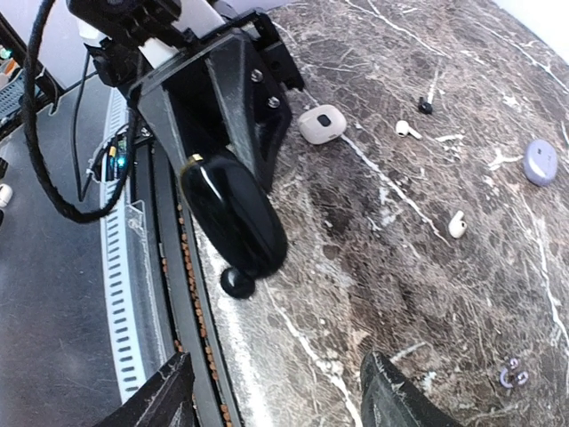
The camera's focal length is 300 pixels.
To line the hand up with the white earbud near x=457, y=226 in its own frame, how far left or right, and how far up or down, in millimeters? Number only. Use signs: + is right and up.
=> (176, -36)
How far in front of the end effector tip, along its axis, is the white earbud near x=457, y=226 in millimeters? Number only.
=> 170
